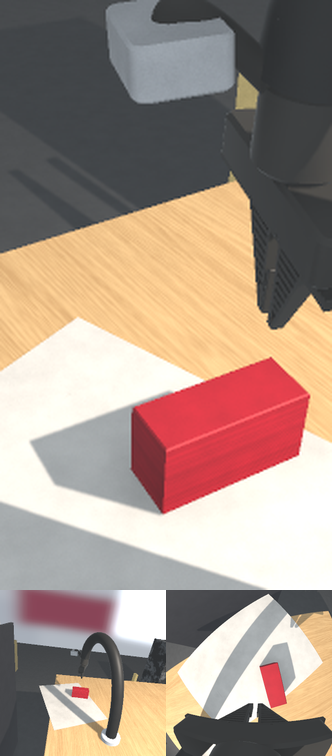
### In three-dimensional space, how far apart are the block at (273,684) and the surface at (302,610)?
~50.7 inches

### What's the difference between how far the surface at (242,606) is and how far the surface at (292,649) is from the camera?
Something like 14.2 inches.

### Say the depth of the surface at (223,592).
Estimated at 16.3 inches.

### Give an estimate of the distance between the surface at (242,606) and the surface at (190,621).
15.6 inches or so.

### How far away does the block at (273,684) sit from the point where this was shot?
Roughly 9.0 inches.

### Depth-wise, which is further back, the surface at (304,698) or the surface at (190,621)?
It's the surface at (190,621).

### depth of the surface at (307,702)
Depth: 11.3 inches.

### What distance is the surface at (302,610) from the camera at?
The depth is 38.4 inches.

